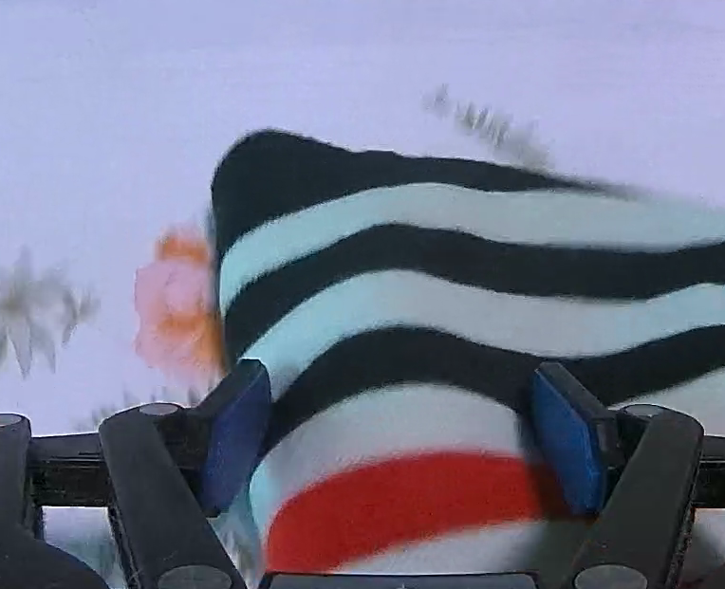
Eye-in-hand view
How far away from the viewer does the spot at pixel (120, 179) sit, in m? Roughly 0.254 m.
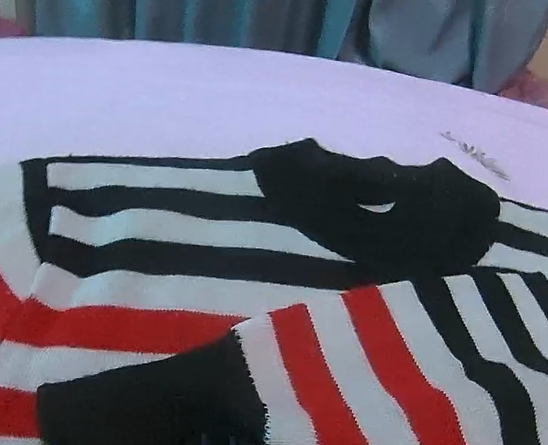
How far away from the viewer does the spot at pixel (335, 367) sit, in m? Roughly 0.172 m.
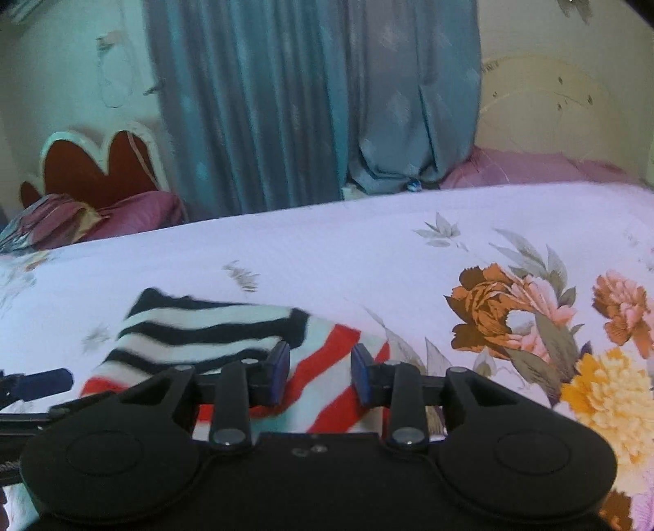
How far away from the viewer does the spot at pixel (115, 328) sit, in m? Roughly 0.267 m.
